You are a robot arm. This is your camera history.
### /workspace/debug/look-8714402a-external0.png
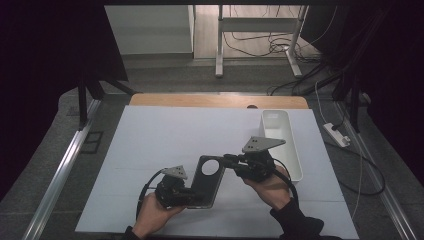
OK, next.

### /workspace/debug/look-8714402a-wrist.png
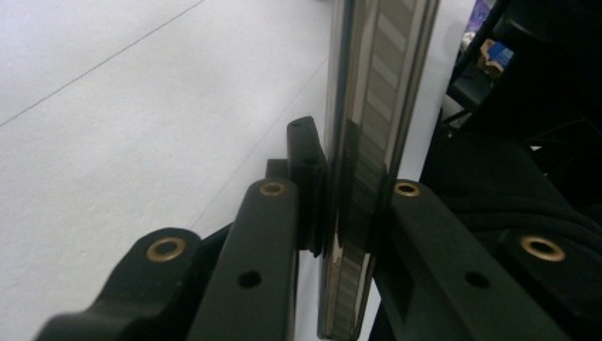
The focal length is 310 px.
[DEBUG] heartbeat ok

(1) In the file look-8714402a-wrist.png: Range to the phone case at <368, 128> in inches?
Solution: 2.4 inches.
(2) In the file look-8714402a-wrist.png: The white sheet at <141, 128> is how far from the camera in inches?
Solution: 6.3 inches.
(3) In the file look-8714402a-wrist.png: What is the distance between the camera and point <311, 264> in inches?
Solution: 6.6 inches.
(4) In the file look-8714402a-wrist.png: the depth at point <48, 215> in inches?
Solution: 5.0 inches.
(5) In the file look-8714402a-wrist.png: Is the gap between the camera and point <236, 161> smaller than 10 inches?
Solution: Yes.
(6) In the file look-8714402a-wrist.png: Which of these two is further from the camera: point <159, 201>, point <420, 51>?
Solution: Point <159, 201>.
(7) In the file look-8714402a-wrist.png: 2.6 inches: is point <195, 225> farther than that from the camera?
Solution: Yes.
